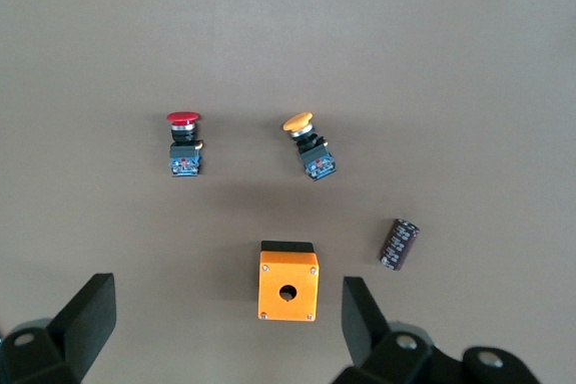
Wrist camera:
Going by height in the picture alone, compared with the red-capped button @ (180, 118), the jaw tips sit lower.
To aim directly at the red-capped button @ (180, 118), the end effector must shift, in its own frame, up.
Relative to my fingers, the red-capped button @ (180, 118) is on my left.
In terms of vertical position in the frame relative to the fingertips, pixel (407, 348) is further down.
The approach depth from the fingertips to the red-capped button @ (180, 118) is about 0.320 m.
